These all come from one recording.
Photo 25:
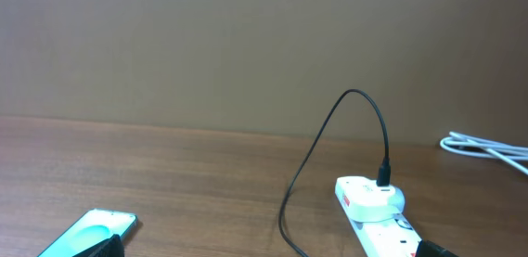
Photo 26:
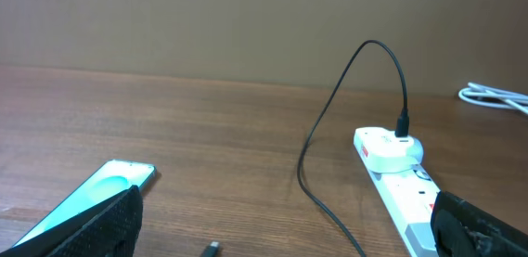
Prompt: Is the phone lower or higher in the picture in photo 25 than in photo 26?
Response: Lower

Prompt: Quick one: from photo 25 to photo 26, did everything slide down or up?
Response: Up

